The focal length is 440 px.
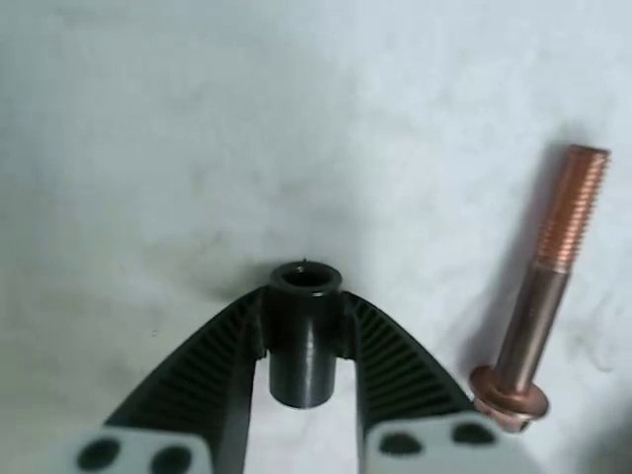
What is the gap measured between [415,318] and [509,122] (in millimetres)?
64

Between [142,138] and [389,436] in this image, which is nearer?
[389,436]

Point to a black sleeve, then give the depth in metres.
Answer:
(304, 341), 0.123 metres

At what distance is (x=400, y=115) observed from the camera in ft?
0.381

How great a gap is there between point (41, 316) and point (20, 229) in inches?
1.16

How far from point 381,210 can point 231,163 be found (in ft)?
0.144

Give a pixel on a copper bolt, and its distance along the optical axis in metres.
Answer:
[538,296], 0.128 metres

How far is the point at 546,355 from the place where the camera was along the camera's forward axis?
0.145 meters

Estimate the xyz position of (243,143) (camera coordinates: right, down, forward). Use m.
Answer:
(-0.023, -0.025, 0.119)

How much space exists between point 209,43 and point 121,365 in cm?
10.6

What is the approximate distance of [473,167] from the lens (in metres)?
0.121

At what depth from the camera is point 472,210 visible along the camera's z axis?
0.415 feet

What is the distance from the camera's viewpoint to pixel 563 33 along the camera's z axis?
4.24 inches

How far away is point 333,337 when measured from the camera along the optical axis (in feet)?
0.413

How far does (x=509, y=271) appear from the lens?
134 millimetres

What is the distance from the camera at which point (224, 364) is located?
0.324 feet

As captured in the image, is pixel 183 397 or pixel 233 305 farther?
pixel 233 305

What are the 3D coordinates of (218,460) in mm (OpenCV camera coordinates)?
(-19, 38, 76)
